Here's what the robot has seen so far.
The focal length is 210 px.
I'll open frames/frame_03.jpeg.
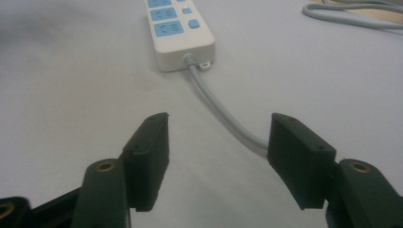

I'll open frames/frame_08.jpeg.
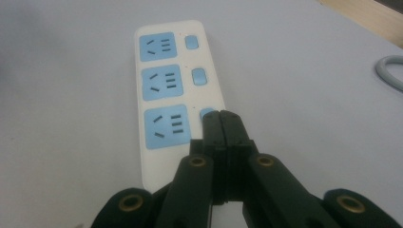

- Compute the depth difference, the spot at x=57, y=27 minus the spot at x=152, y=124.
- 87 millimetres.
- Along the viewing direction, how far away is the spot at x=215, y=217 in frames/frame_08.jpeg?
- 159 millimetres.
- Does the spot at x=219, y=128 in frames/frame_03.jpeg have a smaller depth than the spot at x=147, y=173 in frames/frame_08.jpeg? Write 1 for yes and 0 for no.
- 0
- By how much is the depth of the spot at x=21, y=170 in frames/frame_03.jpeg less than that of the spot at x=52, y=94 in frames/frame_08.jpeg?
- 32 millimetres.
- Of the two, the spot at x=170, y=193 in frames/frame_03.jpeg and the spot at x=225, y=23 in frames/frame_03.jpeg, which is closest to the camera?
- The spot at x=170, y=193 in frames/frame_03.jpeg.
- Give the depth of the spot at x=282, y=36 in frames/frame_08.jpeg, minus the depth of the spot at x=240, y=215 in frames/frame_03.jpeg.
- 94 millimetres.
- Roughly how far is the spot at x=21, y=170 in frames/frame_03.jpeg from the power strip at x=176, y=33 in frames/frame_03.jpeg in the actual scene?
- 207 millimetres.
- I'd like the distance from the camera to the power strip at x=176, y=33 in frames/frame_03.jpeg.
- 253 millimetres.
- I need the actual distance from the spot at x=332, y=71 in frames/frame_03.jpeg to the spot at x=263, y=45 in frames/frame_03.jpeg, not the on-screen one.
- 91 millimetres.
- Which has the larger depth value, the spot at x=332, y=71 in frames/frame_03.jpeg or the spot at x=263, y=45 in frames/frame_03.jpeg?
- The spot at x=263, y=45 in frames/frame_03.jpeg.
